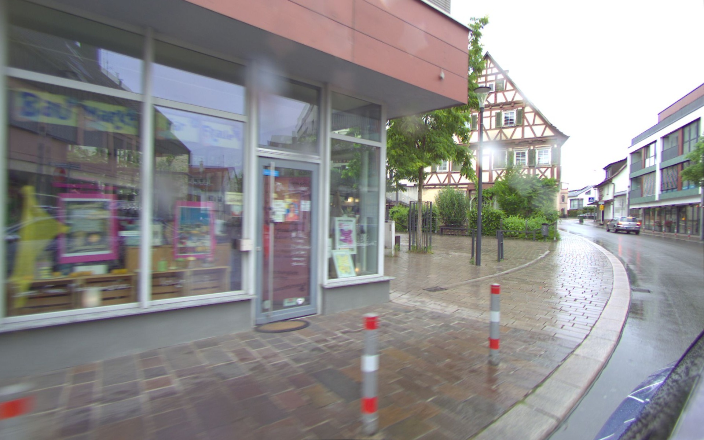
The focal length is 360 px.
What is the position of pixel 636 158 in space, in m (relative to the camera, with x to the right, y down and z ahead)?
(33.35, -6.29, 41.94)

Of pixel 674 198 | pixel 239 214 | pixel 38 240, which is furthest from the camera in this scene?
pixel 674 198

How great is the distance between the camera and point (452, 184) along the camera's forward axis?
29.3 metres

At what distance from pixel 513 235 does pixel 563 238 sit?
2.72 meters

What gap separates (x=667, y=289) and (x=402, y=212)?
18814mm

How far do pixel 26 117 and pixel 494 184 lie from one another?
92.5 ft

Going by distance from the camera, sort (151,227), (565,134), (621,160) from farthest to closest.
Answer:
(621,160), (565,134), (151,227)

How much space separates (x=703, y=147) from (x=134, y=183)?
25979 millimetres

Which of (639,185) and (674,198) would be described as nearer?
(674,198)

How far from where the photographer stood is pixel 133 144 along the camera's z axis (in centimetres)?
413

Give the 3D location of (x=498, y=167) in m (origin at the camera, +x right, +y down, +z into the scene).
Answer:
(11.44, -3.53, 27.57)

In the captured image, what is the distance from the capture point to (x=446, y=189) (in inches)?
1053

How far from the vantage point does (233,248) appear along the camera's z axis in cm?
483

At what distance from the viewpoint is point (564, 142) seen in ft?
87.2

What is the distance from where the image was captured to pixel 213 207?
15.3ft

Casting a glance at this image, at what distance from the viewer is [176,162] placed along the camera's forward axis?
13.5ft

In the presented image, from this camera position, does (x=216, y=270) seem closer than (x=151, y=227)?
No

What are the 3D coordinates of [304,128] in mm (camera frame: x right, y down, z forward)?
(-620, -1202, 5213)

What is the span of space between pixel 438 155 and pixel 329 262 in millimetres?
7147

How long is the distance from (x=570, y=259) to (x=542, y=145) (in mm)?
16901

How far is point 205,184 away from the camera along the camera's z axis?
14.3 feet

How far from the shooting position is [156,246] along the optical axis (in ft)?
14.0

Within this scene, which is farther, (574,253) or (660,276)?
(574,253)
